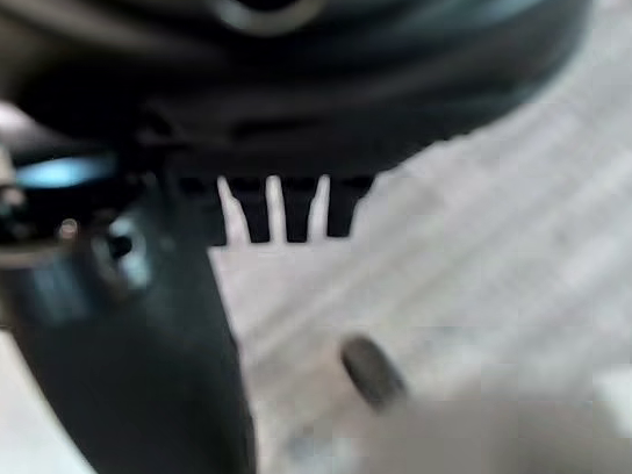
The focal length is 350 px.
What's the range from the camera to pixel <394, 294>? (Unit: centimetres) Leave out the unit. 60
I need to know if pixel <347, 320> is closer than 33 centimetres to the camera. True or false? False.
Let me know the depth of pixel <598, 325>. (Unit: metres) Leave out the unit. 0.53
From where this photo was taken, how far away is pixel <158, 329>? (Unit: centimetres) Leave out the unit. 7
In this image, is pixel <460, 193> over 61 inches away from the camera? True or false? False.
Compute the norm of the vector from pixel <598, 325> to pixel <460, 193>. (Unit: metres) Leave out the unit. 0.28
